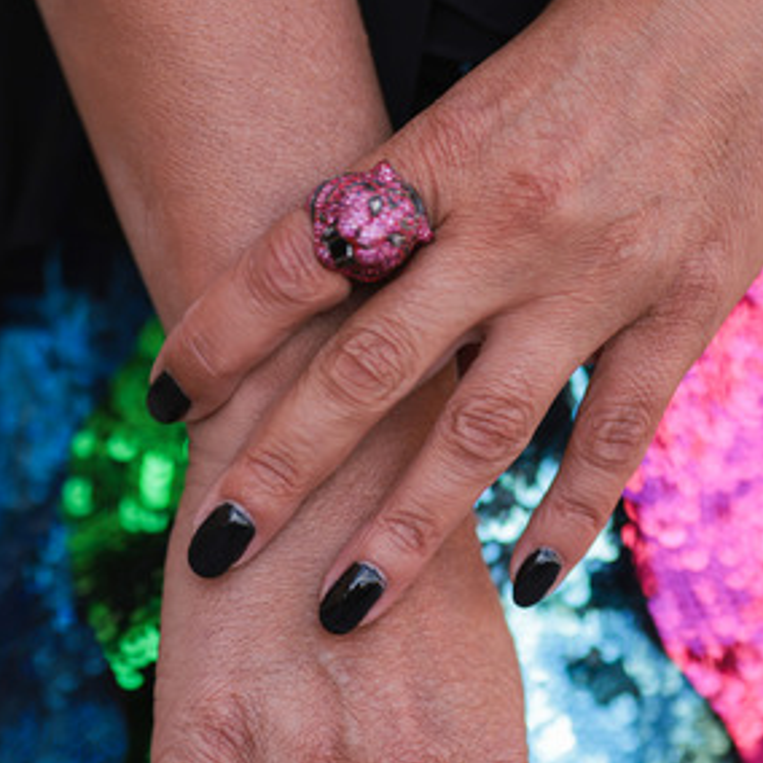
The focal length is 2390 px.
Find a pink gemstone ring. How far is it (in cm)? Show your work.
Position in the image: (366, 224)
Endpoints: (312, 227), (431, 221)
Span in the image = √((431 - 312)² + (227 - 221)²) = 119 px
Physical span ≈ 2.3 cm
Depth = focal length · physical span / span in the image = 2390 · 2.3 / 119 = 46.2 cm
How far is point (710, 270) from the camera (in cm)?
48.6
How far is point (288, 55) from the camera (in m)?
0.493
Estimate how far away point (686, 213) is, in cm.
48.0
